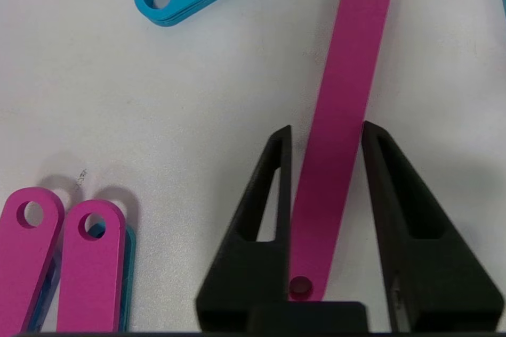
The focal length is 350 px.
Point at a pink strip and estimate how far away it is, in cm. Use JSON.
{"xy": [363, 8], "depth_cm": 12.4}
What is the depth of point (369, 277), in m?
0.129
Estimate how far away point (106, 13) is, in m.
0.132
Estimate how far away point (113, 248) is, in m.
0.118
